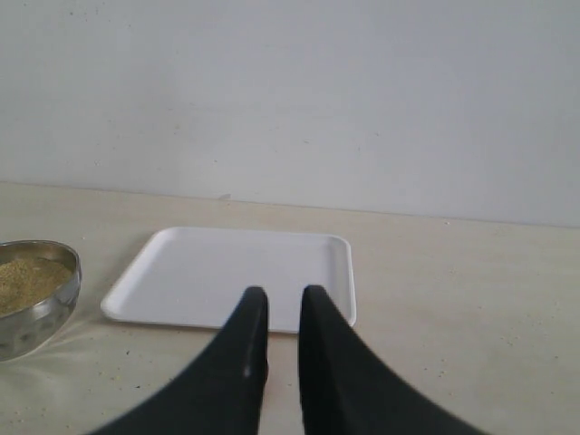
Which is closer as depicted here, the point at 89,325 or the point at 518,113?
the point at 89,325

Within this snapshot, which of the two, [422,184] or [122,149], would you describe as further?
[122,149]

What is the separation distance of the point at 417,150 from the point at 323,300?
22.59 inches

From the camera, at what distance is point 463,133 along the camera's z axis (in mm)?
623

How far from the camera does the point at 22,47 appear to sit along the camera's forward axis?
2.165 ft

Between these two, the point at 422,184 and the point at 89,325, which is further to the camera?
the point at 422,184

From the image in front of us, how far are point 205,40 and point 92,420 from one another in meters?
0.477

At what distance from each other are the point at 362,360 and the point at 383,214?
620 millimetres

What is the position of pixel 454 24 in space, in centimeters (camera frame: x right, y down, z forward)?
(20.8, -22.0, 56.5)

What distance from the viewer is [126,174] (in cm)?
73.5

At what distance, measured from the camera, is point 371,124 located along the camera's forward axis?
637mm

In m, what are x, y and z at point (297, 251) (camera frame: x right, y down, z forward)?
(0.012, 0.068, 0.579)

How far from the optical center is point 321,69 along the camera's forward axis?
2.012 feet

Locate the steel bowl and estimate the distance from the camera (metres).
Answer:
[36,309], 0.372 metres

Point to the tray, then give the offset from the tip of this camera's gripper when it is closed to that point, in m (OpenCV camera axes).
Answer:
(227, 273), offset (-0.071, 0.056, 0.409)

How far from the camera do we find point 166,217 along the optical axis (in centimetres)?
66.6

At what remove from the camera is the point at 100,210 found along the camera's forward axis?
68.2cm

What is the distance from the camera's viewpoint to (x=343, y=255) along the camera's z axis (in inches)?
22.05

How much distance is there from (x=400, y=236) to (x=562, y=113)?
265mm
